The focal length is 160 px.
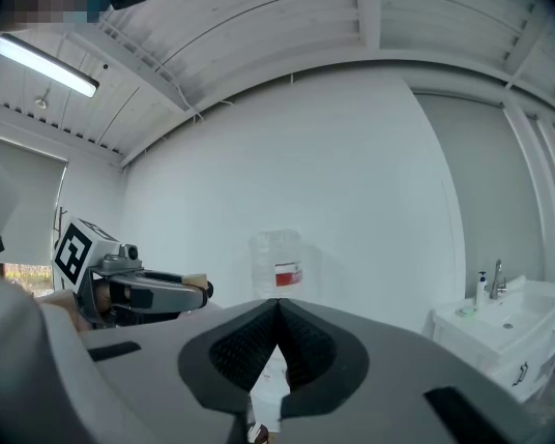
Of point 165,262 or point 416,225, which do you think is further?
point 165,262

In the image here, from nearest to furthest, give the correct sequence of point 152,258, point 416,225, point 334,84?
point 416,225
point 334,84
point 152,258

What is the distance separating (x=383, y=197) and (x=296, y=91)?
115.4 centimetres

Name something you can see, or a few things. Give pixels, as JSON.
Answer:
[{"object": "sink", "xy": [512, 306]}, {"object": "large water jug", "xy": [278, 261]}]

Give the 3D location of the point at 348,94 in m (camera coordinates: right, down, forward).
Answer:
(0.557, -1.015, 0.970)

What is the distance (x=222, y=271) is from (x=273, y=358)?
2.338ft

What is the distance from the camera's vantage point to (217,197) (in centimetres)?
123.3

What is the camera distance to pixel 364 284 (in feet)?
2.558

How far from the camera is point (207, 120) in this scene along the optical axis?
1485mm

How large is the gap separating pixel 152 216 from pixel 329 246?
1.944 meters

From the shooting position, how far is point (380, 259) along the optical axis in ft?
2.528

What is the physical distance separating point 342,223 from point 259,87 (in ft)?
5.106

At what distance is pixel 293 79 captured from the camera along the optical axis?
1.148m

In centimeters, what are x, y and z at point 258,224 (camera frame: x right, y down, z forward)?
(-13.3, 1.4, 106.7)

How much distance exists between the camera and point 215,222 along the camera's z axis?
120.3 cm

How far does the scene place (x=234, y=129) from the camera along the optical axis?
1302 mm

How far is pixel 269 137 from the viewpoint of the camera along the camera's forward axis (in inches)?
45.13
